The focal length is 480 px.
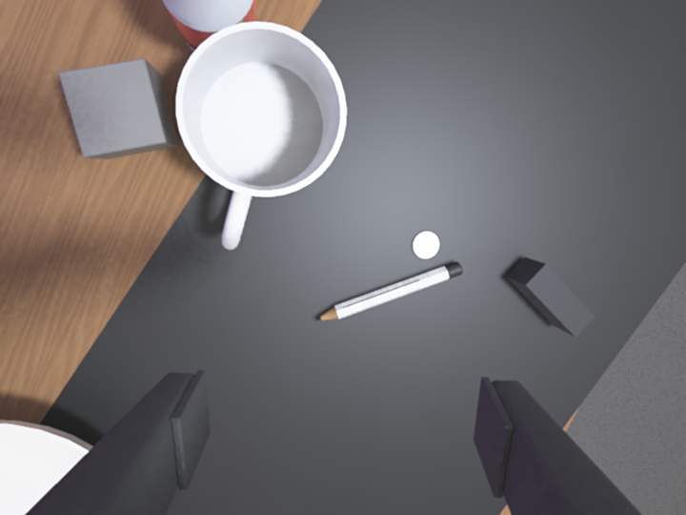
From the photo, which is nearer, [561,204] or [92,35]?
[92,35]

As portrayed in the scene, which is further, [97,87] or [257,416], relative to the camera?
[257,416]

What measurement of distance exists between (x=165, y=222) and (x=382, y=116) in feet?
0.55

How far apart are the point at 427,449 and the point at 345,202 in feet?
0.70

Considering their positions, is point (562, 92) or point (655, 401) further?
point (655, 401)

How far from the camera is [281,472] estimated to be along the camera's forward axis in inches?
14.79

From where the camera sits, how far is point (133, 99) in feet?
0.89

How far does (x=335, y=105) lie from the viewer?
10.59 inches

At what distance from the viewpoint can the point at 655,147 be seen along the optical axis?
38.0 cm

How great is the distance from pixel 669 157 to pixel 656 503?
1.77 meters

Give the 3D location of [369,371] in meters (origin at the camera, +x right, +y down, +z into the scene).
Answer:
(0.020, 0.088, 0.373)

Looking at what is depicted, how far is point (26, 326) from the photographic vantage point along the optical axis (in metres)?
0.33

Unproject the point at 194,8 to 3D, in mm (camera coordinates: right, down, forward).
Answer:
(-68, -114, 220)

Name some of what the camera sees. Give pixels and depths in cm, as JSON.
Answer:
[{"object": "pencil", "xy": [393, 292], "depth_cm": 35.4}, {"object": "coin", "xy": [425, 244], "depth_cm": 36.0}, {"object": "mug", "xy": [259, 113], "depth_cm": 32.3}, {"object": "cube", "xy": [119, 109], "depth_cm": 27.0}]

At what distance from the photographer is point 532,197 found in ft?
1.21

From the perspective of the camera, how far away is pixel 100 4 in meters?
0.30

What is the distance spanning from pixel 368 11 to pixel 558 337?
0.29 meters

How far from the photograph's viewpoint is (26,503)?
343 millimetres
